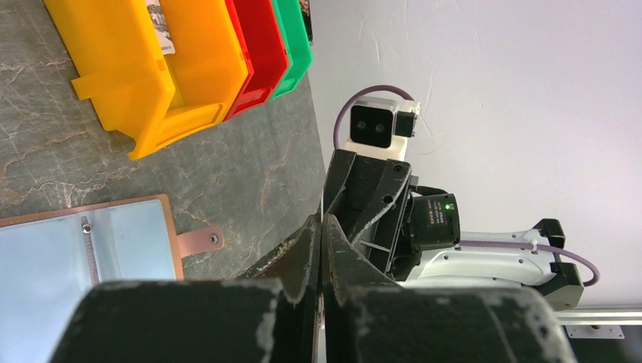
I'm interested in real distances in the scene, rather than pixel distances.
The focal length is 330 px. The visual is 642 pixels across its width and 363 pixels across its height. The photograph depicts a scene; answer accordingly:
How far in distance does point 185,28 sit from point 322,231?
27.5 cm

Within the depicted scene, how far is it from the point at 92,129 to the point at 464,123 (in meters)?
0.66

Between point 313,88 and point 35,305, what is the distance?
0.68 m

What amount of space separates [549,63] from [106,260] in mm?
778

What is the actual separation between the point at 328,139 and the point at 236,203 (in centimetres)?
42.0

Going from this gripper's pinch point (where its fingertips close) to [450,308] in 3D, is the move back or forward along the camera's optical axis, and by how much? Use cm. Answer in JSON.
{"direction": "back", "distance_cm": 11.7}

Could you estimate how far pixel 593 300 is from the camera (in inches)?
27.69

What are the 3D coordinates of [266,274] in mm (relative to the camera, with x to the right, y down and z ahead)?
(-15, 23, 82)

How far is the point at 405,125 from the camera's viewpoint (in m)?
0.30

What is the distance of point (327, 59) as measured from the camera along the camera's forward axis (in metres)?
0.76

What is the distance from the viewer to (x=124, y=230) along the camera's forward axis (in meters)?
0.24

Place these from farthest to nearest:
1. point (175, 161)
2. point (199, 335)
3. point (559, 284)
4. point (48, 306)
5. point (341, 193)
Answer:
point (559, 284)
point (175, 161)
point (341, 193)
point (48, 306)
point (199, 335)

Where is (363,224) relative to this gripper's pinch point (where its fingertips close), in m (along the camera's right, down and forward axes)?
(0.029, 0.011, 0.087)

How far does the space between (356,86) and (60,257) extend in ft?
2.15

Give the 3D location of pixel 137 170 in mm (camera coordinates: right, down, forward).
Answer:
(-158, -11, 273)

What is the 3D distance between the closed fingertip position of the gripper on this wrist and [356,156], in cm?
15.7

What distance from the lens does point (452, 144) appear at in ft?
2.35

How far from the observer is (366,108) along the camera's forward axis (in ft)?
0.98

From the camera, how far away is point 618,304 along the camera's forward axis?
27.37 inches

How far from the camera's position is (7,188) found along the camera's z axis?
0.19 meters

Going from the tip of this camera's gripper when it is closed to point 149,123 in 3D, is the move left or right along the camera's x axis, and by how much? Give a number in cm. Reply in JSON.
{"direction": "left", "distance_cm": 11.9}

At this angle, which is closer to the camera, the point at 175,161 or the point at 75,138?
the point at 75,138

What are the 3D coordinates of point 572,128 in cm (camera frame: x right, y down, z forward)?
(49.2, -10.8, 64.9)

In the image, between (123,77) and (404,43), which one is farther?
(404,43)

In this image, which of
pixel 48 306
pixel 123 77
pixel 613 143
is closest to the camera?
pixel 48 306

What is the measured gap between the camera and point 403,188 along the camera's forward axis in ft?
0.93

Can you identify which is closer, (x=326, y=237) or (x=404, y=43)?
(x=326, y=237)
